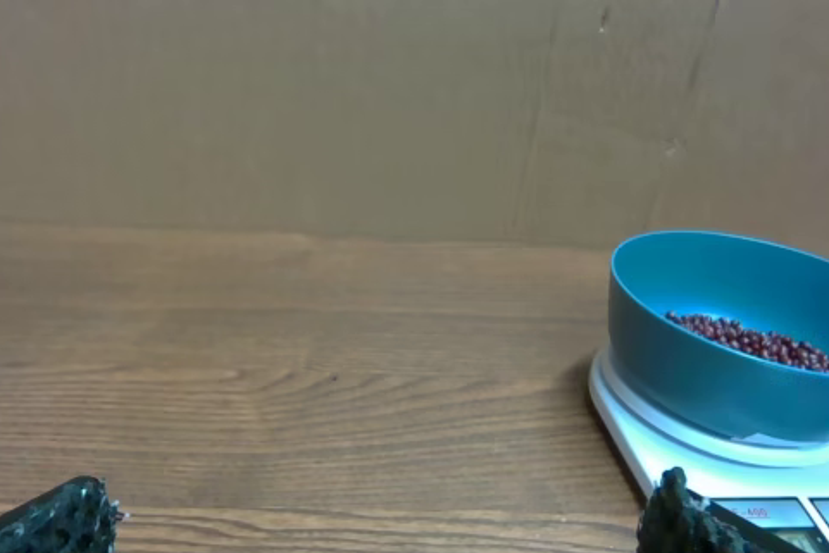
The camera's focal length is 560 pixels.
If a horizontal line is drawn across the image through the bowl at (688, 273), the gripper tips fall below it.
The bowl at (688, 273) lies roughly 14.8 in from the fingertips.
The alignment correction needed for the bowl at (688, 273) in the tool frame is 8.5 in right and 3.1 in down.
